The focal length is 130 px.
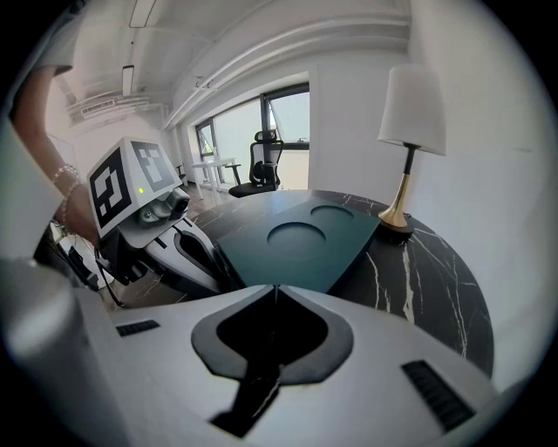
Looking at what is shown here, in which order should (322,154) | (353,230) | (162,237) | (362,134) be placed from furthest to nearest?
(322,154) > (362,134) > (353,230) > (162,237)

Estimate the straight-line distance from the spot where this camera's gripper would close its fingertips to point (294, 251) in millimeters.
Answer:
60

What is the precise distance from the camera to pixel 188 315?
4.8 cm

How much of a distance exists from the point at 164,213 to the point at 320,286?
17.2 cm

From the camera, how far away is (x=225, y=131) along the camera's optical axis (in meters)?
2.542

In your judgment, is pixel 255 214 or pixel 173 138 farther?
pixel 173 138

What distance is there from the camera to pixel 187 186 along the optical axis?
394.1 cm

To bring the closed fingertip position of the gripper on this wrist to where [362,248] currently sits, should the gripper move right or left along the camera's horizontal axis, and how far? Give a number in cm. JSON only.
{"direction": "right", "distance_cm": 11.5}

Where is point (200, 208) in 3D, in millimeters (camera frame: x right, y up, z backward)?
(-1531, 272, -2324)

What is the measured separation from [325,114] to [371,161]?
706mm

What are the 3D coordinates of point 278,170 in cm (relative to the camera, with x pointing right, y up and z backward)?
(-2.8, 94.5, -232.0)

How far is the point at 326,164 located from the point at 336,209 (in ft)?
4.636

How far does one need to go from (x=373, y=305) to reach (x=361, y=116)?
1.580m

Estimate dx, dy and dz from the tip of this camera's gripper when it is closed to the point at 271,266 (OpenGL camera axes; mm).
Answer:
(-2, 4, -33)

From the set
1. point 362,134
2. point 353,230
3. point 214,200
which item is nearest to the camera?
point 353,230

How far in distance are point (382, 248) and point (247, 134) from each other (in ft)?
9.270

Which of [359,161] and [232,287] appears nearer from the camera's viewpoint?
[232,287]

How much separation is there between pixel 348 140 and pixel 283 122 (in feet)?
3.975

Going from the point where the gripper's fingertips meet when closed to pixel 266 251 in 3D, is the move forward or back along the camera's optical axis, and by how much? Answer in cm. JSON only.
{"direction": "forward", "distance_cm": 5.3}

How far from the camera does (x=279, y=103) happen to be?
170.2cm

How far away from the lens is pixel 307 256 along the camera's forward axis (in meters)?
0.151

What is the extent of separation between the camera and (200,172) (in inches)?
138.70

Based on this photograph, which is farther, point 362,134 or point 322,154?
point 322,154

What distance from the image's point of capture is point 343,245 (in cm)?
16.1

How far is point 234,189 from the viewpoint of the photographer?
163.9 cm

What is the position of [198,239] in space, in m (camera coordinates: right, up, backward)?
(-0.107, -0.023, -0.156)

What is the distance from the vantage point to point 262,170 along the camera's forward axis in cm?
171.4
